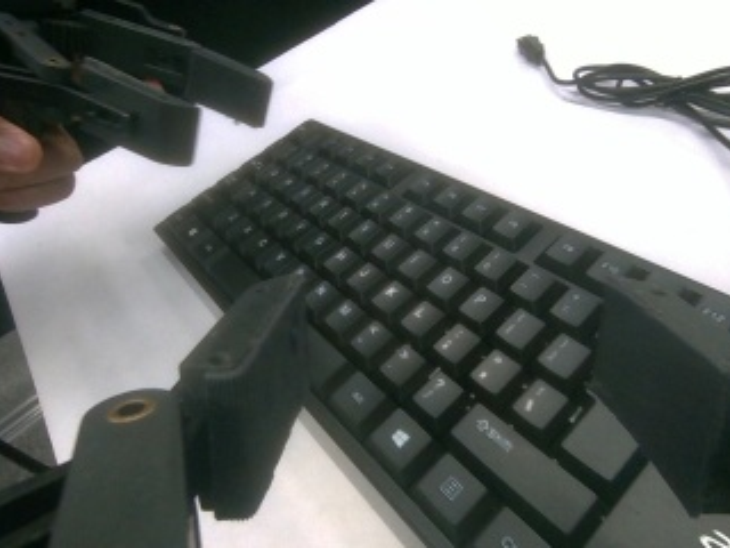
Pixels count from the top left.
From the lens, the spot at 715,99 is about 24.4 cm away.
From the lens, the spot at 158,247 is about 32.7 cm away.
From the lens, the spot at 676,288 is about 16.5 cm away.
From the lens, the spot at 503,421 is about 16.1 cm away.
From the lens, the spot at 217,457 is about 7.1 cm away.
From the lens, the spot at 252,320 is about 8.4 cm away.
